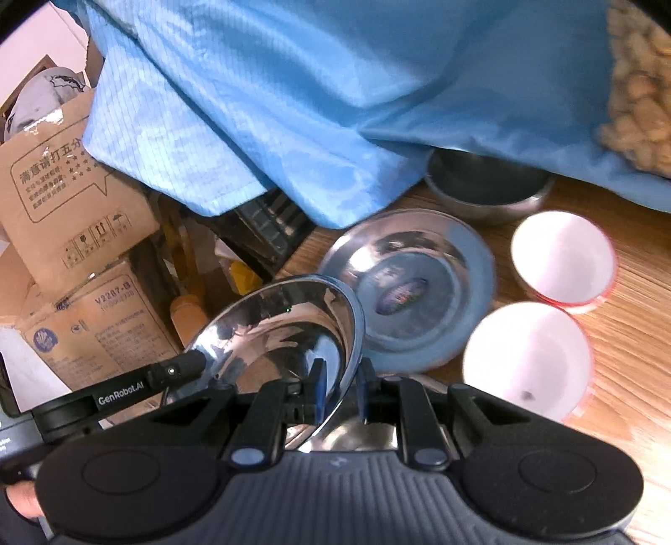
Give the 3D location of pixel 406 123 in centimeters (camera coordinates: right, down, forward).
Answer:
(6.8, -17.1, 28.2)

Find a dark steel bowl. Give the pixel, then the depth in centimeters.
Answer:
(489,187), 25.5 centimeters

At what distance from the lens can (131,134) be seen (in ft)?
0.63

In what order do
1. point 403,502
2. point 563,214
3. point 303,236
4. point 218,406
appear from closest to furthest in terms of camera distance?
point 403,502
point 218,406
point 563,214
point 303,236

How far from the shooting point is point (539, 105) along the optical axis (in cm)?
20.1

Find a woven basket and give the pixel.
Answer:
(642, 84)

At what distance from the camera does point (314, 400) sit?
9.7 centimetres

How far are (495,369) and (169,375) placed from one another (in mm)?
204

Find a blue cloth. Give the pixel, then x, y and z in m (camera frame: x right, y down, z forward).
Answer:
(294, 105), at (-0.045, -0.180, 0.263)

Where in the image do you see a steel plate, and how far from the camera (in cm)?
(409, 289), 26.5 cm

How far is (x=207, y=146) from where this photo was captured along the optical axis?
0.24 metres

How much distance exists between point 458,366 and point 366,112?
0.26 metres

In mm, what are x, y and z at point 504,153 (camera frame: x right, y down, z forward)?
(138, -116, 218)

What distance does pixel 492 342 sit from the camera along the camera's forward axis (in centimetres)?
18.4

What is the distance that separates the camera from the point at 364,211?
31.2cm

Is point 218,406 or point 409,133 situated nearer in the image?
point 218,406

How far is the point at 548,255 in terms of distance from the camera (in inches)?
8.06

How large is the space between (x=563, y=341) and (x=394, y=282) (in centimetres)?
15.3

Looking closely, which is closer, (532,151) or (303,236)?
(532,151)

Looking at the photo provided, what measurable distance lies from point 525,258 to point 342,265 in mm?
163

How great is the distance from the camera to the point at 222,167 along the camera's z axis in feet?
0.82
